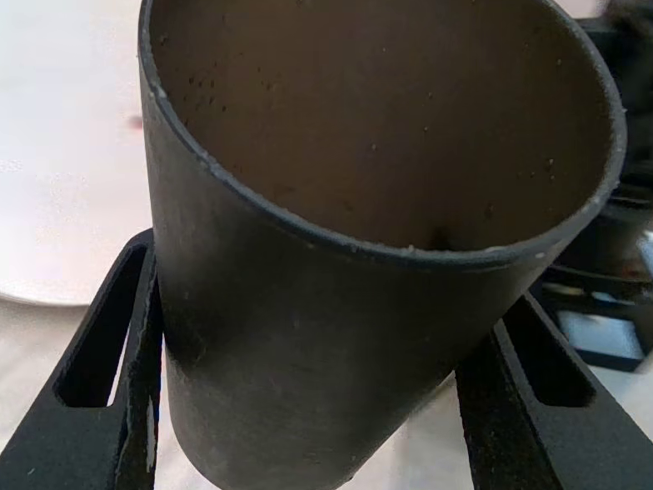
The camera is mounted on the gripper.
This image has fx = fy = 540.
Query: In this picture, how far from the camera is the surface at column 434, row 57 (centimetres)?
Result: About 14.2cm.
Query: does the surface at column 572, row 327 sit further than 30cm away from the lens
Yes or no?
Result: Yes.
Query: nearer the camera? the surface at column 632, row 26 or the surface at column 580, row 318
Result: The surface at column 632, row 26.
Query: Quick one: depth of the surface at column 635, row 196 (centimetres)?
Result: About 49.2cm.
Query: How far does the surface at column 434, row 57 sit from the surface at column 635, row 196 (centimetres)?
Result: About 41.9cm.
Query: State how much farther from the camera the surface at column 625, row 312 is than the surface at column 649, row 17. I need it in centimetres.
Result: About 10.4cm.
